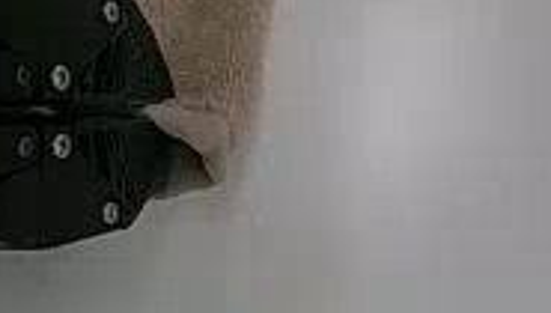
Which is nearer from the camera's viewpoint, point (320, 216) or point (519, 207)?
point (320, 216)

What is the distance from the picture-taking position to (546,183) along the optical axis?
1.195 feet

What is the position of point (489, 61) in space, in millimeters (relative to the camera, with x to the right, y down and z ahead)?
(131, -58, 378)

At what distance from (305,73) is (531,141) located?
161 mm

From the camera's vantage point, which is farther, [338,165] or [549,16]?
[549,16]

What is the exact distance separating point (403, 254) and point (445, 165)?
0.06 metres

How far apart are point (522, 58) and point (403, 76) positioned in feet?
0.39

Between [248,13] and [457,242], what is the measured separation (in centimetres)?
14.6

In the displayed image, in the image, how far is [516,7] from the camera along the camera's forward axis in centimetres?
41.8

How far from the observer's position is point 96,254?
0.735 feet

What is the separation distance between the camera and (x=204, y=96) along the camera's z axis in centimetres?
25.4

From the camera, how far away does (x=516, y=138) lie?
0.36 meters

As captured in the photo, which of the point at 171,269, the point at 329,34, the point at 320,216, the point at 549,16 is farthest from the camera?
the point at 549,16

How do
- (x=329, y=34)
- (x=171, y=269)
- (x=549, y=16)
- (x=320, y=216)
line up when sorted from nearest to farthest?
1. (x=171, y=269)
2. (x=320, y=216)
3. (x=329, y=34)
4. (x=549, y=16)

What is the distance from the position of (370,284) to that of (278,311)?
47 mm

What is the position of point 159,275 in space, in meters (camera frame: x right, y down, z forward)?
(-0.038, 0.040, 0.231)

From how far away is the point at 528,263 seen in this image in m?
0.33

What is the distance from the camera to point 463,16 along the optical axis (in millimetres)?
381

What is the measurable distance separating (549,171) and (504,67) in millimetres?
70

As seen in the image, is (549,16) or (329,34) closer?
(329,34)

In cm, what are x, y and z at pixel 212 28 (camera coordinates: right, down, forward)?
(-2.5, -5.3, 27.0)

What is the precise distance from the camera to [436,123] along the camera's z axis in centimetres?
33.2

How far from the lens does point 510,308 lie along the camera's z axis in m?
0.31
